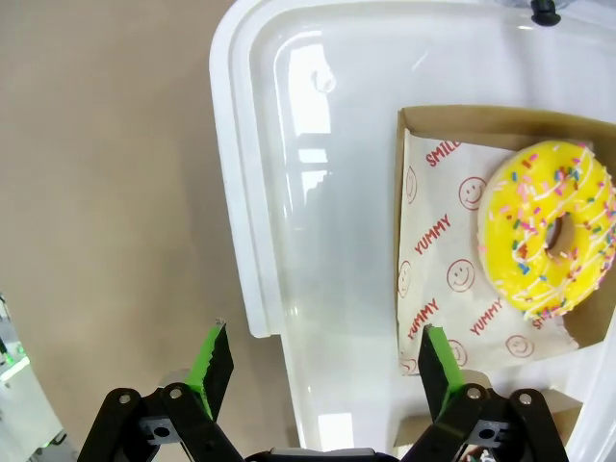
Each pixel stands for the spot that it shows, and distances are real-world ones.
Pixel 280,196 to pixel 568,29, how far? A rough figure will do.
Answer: 19cm
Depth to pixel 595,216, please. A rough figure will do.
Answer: 14cm
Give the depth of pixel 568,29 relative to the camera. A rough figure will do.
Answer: 13cm
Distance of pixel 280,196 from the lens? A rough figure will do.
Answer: 18cm
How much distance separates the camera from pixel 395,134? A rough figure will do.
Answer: 16cm
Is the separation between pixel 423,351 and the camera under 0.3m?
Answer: Yep
